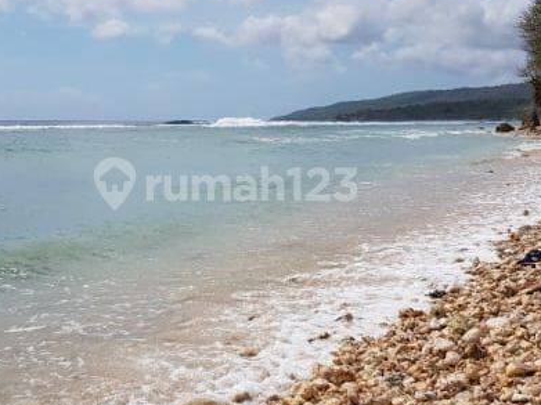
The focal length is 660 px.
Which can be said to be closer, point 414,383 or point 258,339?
point 414,383

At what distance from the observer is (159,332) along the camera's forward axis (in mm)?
6919

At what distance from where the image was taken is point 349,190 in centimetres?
1947

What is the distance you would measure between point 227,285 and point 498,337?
3.99m

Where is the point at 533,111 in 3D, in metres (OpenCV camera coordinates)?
(22.76, -7.97, 58.88)

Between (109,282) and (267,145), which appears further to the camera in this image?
(267,145)

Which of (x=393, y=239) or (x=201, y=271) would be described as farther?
(x=393, y=239)

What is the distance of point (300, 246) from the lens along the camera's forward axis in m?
11.3

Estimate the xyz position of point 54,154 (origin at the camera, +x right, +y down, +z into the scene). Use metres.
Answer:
(-12.35, -2.77, 36.96)

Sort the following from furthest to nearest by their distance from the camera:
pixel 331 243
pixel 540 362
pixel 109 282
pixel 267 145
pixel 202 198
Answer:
pixel 267 145 > pixel 202 198 > pixel 331 243 > pixel 109 282 > pixel 540 362

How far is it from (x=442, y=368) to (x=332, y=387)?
854 millimetres

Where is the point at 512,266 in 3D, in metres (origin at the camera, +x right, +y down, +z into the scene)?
(3.06, 0.80, 8.64)

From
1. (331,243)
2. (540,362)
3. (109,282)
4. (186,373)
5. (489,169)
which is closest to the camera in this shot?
(540,362)

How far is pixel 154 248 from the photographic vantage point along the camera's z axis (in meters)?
11.2

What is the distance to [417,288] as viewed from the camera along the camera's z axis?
8357 millimetres

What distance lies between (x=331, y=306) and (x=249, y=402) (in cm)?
266

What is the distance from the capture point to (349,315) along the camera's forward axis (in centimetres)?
717

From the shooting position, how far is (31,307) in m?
7.82

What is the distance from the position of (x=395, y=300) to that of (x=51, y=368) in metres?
3.94

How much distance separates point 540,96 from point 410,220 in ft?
159

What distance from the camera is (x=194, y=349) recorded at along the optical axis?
6.42m

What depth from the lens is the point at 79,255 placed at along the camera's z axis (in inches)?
421

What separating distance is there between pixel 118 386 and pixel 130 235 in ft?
22.9
